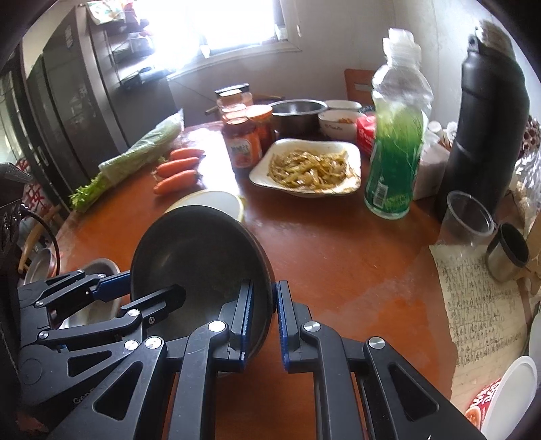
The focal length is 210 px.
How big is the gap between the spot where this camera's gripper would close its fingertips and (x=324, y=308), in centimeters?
8.8

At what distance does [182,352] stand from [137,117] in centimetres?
130.0

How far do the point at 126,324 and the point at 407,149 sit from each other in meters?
0.279

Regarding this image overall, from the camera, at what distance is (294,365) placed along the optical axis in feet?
0.217

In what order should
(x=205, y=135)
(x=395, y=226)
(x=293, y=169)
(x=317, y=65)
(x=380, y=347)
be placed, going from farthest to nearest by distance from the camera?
(x=317, y=65)
(x=205, y=135)
(x=293, y=169)
(x=395, y=226)
(x=380, y=347)

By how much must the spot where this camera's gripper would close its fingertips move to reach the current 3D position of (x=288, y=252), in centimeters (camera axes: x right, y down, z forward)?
(2.4, -1.2, 11.2)

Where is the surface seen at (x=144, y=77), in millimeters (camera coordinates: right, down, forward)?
(-633, -793, 715)

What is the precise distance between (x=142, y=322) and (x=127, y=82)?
48.50 inches

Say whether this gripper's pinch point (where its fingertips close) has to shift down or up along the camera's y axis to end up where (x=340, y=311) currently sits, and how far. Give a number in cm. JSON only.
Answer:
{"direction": "down", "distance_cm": 4.0}

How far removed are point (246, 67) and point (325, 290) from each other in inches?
54.26

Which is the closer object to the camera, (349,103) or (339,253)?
(339,253)

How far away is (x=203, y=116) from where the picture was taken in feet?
4.216

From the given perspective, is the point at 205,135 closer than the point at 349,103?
No

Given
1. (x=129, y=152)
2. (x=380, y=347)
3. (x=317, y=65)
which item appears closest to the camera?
(x=380, y=347)

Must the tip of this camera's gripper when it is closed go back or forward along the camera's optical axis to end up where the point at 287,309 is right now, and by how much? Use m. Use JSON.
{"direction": "back", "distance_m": 0.037}

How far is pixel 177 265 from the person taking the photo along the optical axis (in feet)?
0.512

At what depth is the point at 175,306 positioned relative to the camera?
13.7 cm

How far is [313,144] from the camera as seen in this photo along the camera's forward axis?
36.3 centimetres

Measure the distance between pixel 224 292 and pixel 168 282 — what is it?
0.161 ft

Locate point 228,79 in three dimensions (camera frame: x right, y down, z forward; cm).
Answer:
(-25.2, -99.3, 108.6)

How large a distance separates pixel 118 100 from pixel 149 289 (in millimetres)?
1167

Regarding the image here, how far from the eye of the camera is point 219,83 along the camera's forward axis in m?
1.105

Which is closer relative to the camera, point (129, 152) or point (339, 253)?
point (339, 253)

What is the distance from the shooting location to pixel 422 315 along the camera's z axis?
0.156 metres

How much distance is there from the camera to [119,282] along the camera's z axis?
132mm

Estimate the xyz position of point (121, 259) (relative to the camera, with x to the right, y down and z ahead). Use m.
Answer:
(-0.236, 0.044, 0.278)

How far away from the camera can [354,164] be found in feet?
0.972
